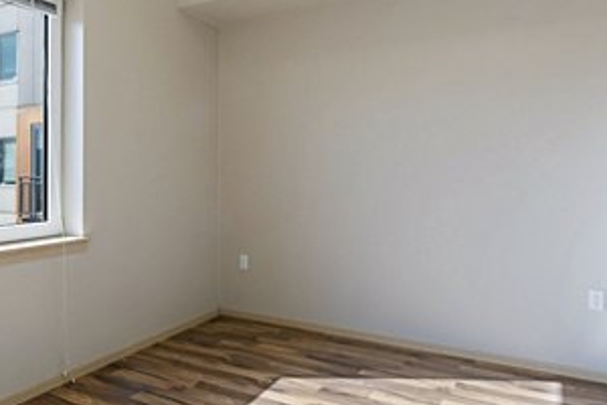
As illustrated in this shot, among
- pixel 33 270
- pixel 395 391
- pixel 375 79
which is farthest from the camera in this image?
pixel 375 79

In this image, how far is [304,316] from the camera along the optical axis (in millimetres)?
3948

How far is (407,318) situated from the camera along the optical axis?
367 cm

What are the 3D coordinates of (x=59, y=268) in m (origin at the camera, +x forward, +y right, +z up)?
(2.64, -1.31, -0.35)

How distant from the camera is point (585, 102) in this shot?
10.7ft

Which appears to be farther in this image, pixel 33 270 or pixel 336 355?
pixel 336 355

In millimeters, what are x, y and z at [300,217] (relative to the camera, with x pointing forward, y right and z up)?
(3910, -56, -101)

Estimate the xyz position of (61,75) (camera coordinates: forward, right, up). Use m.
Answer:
(2.74, -1.37, 0.72)

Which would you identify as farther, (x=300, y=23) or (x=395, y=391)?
(x=300, y=23)

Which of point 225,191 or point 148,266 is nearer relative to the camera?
point 148,266

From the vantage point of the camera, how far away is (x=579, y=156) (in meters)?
3.29

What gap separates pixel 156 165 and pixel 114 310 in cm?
97

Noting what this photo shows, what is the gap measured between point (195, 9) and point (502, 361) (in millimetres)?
2952

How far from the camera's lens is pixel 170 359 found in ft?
10.4

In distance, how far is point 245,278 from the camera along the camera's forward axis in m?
4.10

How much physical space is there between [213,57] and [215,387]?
2.41m

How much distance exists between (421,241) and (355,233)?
0.43 m

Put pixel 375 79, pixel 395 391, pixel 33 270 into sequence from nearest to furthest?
pixel 33 270 < pixel 395 391 < pixel 375 79

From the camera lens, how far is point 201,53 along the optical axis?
3818 mm

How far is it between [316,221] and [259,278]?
0.63 metres

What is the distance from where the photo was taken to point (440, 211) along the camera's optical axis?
3580 mm

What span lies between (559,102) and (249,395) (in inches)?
92.8

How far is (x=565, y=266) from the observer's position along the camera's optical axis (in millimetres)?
3364
